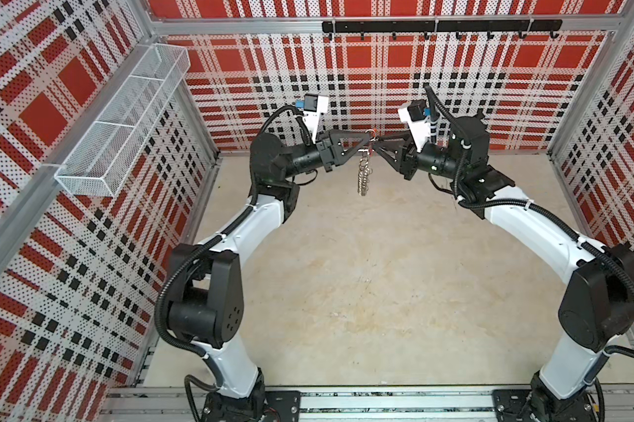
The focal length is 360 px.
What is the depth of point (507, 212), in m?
0.580
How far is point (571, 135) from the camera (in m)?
1.179
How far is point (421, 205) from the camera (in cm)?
110.4
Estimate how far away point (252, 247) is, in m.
0.594
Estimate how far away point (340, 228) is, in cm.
105.1
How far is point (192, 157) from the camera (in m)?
1.178
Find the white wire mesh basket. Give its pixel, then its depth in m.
(166, 64), 0.937 m
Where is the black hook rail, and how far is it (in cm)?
(395, 26), 91.0 cm
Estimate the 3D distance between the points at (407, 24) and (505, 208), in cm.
55.3
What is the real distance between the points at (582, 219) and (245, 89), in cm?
111.4
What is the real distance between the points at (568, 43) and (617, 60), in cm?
13.7
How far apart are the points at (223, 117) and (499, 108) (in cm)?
90.3
